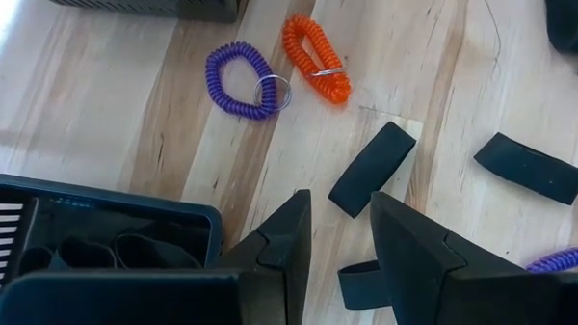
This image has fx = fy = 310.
Which of these two is farther away from the gripper's fingertips: the orange coil at pixel (x=332, y=84) or the black strip at pixel (x=369, y=172)? The orange coil
Out of the purple coil at pixel (x=229, y=51) and the black strap at pixel (x=514, y=161), which is farther from where the gripper's fingertips are? The purple coil
